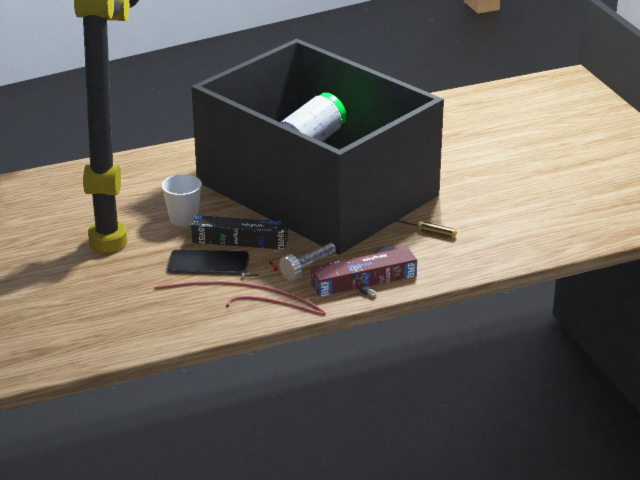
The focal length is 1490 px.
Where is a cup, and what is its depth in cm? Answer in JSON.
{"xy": [182, 198], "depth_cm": 287.6}
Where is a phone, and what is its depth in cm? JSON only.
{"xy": [208, 262], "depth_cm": 280.2}
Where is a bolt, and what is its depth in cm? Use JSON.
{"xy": [295, 264], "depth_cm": 273.8}
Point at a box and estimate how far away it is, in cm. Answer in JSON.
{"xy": [363, 271], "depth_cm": 272.6}
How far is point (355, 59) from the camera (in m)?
5.205
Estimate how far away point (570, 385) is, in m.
3.678
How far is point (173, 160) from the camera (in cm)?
314.1
